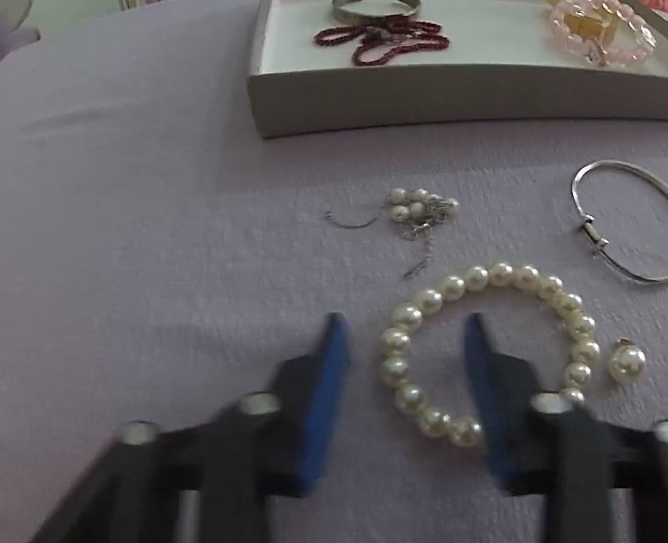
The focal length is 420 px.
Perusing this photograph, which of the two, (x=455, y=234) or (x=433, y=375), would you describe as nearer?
(x=433, y=375)

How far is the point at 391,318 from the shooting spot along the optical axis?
5.25 inches

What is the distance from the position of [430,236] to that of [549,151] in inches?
3.29

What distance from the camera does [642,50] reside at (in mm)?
208

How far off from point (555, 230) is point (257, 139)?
14.1 centimetres

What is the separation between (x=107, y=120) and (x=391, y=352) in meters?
0.213

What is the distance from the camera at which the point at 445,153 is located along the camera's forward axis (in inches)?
6.93

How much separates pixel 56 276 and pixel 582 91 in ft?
0.880

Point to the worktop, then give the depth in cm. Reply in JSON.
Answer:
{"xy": [139, 259], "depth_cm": 15.6}

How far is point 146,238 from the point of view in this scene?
0.161 m

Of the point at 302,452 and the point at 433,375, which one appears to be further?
the point at 433,375

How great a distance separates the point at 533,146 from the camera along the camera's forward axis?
176 mm

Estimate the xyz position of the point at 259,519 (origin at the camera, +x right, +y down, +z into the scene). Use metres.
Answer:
(-0.014, 0.040, 0.058)

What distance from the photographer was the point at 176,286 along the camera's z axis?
14.8 centimetres

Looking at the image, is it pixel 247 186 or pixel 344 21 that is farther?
pixel 344 21

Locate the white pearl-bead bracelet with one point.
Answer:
[584, 352]

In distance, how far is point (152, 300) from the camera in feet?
0.477

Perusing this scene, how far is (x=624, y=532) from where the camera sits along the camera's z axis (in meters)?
0.084

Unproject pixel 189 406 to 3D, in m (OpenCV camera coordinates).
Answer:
(-0.047, 0.044, 0.123)
